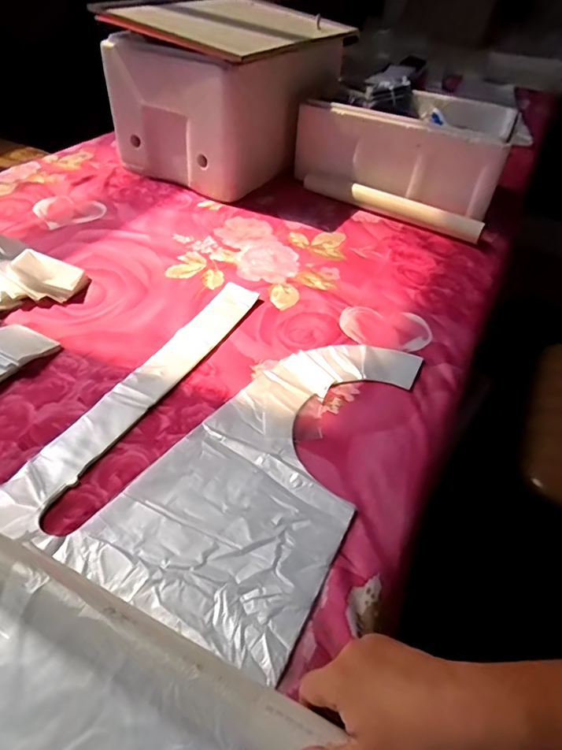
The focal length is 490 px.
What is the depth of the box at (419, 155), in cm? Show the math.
Edge pixels: (298, 123), (505, 164)
Physical size ≈ 43.6 cm
Apparent size = √((505 − 298)² + (164 − 123)²) = 211 px
Depth = focal length × physical size / apparent size = 490 × 43.6 / 211 = 101.3 cm
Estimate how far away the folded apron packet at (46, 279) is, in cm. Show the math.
Edge pixels: (6, 263), (79, 292)
Physical size ≈ 11.3 cm
Apparent size = √((79 − 6)² + (292 − 263)²) = 79 px
Depth = focal length × physical size / apparent size = 490 × 11.3 / 79 = 70.1 cm
